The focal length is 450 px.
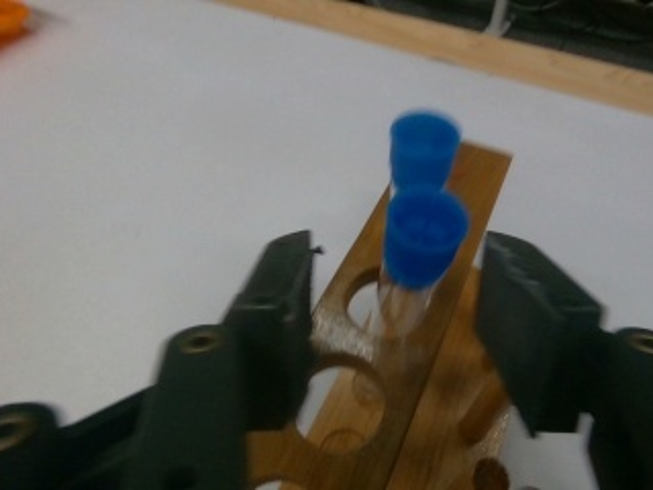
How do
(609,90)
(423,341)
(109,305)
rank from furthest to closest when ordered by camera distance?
(609,90), (109,305), (423,341)

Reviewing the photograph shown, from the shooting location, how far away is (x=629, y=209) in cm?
24.5

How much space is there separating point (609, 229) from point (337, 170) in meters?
0.160

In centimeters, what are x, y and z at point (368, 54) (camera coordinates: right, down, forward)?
(3.4, -15.5, 35.7)

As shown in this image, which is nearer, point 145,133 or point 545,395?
point 545,395

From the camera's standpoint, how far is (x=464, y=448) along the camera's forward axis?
6.39 inches

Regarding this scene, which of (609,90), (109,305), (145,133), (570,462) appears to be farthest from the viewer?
(609,90)

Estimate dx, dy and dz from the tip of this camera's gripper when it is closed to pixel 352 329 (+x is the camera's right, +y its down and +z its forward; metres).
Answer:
(-0.009, 0.015, 0.000)

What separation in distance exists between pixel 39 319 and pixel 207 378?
0.204 meters

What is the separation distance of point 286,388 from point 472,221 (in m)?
0.086

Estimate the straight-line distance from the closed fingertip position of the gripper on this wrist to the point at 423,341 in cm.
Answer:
2.2

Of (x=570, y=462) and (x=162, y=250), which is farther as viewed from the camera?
(x=162, y=250)

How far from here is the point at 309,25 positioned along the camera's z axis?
0.428m

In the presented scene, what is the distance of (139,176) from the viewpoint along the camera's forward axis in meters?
0.282

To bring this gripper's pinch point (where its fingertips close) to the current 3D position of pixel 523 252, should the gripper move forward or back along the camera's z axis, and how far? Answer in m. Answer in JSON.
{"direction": "back", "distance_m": 0.024}

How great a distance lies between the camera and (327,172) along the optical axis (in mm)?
276

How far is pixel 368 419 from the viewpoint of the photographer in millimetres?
171

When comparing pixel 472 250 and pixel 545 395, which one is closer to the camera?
pixel 545 395

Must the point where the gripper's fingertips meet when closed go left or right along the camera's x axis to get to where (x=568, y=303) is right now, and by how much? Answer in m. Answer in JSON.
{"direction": "right", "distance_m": 0.023}

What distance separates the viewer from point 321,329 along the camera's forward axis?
0.113m

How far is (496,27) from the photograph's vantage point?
59.21 inches

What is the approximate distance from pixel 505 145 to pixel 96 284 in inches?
10.01

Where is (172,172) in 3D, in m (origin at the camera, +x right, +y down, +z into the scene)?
(-0.096, -0.045, 0.283)

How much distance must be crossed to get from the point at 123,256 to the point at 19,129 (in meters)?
0.153

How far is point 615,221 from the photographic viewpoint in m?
0.241

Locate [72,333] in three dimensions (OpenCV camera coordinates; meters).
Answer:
(-0.120, 0.042, 0.217)

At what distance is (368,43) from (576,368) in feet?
1.156
